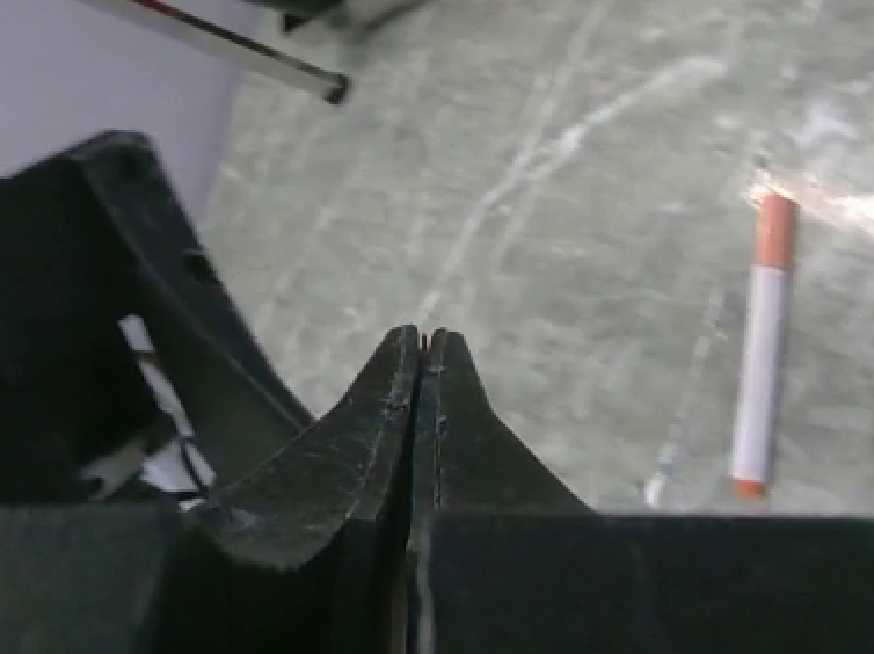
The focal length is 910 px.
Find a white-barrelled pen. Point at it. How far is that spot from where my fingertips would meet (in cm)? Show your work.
Where the fingertips would meet: pixel (425, 352), depth ≈ 14.9 cm
White-barrelled pen: pixel (752, 458), depth ≈ 36.5 cm
Ahead = object depth − fingertip depth = 36.5 − 14.9 = 21.6 cm
Right of the fingertips ≈ 12.3 cm
Down from the fingertips ≈ 6.9 cm
Total distance = √(ahead² + right² + down²) = √(21.6² + 12.3² + 6.9²) = 25.8 cm
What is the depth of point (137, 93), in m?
0.755
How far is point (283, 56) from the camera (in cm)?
61.1
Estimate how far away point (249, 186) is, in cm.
72.7
